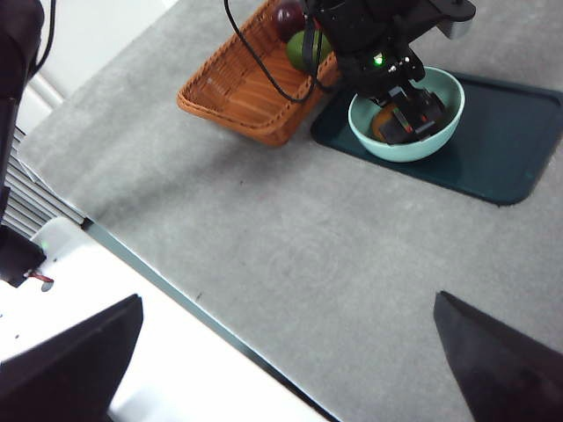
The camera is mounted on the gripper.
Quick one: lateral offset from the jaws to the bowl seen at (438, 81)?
167 millimeters right

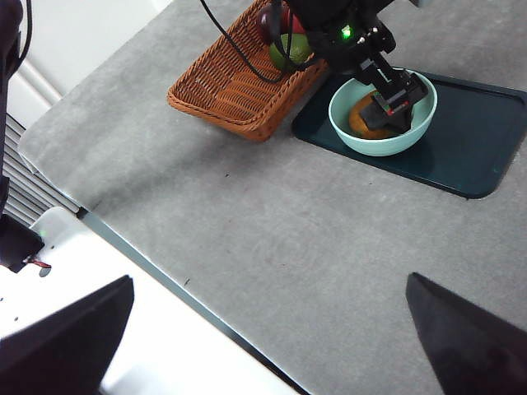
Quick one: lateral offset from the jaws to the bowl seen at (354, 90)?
107 millimeters right

